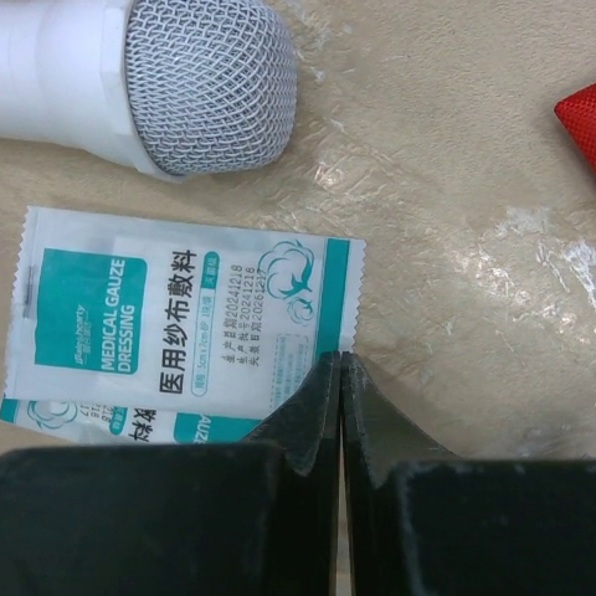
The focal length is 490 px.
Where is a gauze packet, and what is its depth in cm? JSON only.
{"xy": [139, 313], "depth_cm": 14.7}
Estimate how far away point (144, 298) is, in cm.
14.7
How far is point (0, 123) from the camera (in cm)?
12.7
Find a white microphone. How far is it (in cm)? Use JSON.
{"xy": [175, 90], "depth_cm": 10.6}
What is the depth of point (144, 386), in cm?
15.1
